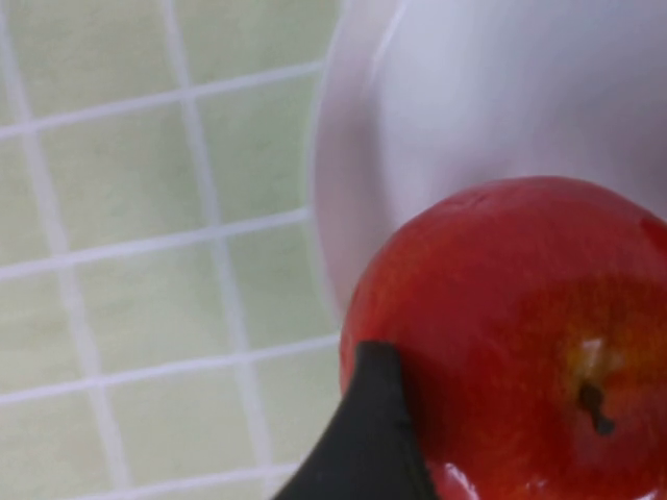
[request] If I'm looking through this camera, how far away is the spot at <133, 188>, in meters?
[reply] 0.19 m
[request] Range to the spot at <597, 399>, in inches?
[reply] 4 in
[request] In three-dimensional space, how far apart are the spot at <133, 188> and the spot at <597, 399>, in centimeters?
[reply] 14 cm
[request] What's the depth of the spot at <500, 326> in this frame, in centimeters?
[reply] 10 cm
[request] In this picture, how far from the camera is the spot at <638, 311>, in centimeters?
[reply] 10 cm
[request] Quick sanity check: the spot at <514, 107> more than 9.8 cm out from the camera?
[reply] yes
